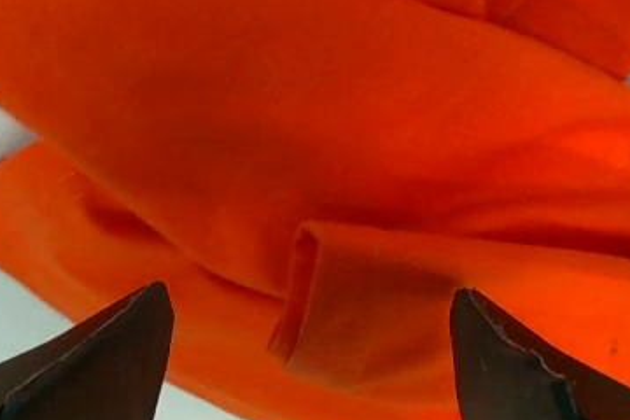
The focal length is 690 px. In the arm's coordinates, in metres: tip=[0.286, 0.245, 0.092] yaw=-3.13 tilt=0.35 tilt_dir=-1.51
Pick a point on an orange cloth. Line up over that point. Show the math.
Orange cloth: at (308, 41)
Going straight down, the gripper lands at: (314, 253)
Error right in the image ≈ -0.001 m
Error up in the image ≈ 0.046 m
Image right, in the arm's axes = (cos(yaw), sin(yaw)) = (cos(-3.13), sin(-3.13)) = (-1.000, -0.012)
Image up, in the arm's axes = (-sin(yaw), cos(yaw)) = (0.012, -1.000)
Move = error right × image right + error up × image up = -0.001 × (-1.000, -0.012) + 0.046 × (0.012, -1.000) = (0.002, -0.046) m
Goal = tip + move = (0.286, 0.245) + (0.002, -0.046) = (0.288, 0.199) m
Distance to move = √(0.002² + (-0.046)²) = 0.046 m
Lined up before moving (within 0.02 m)? 0.046 ≥ 0.02, so no
